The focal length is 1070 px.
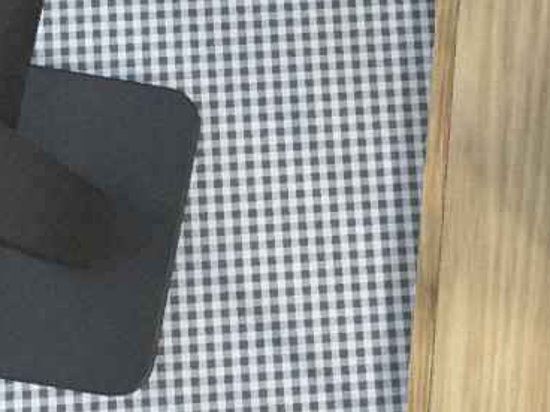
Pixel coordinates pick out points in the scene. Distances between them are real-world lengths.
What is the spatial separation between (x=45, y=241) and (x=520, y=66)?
32.4cm

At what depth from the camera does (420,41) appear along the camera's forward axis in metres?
0.776

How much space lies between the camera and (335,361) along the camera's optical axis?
29.36 inches

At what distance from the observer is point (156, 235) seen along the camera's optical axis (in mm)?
761

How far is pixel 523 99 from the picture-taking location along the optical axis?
45.5cm

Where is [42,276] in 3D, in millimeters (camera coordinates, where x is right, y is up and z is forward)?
(-158, -49, 763)

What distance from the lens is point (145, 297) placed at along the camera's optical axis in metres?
0.755

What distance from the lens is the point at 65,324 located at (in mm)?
757

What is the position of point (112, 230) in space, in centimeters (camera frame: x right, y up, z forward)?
(-11.1, -1.7, 76.4)

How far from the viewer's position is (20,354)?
0.756 m

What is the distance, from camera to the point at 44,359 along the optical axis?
754 mm

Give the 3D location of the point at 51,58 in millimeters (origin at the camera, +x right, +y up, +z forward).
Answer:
(-158, 105, 798)

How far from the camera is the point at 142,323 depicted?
752 millimetres
